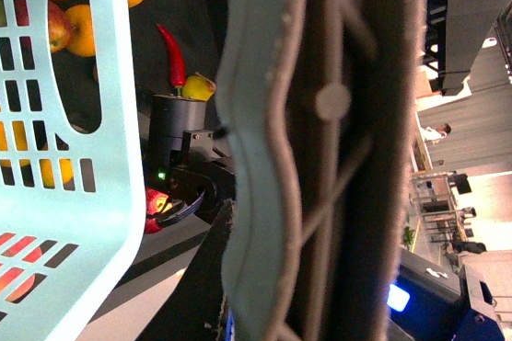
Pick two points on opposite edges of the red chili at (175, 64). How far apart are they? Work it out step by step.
Actual size ~ 13.3 cm
Opposite edges: (167, 29), (181, 88)
Apparent size = sqrt((181 - 167)**2 + (88 - 29)**2) = 61 px
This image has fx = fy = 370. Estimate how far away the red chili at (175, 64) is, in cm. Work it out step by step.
Distance from the camera = focal length * actual size / apparent size = 370 * 13.3 / 61 = 80.7 cm
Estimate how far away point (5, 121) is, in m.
0.23
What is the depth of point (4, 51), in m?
0.22
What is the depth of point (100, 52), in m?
0.23
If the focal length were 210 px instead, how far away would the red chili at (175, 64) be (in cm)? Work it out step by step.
Distance from the camera = focal length * actual size / apparent size = 210 * 13.3 / 61 = 45.8 cm
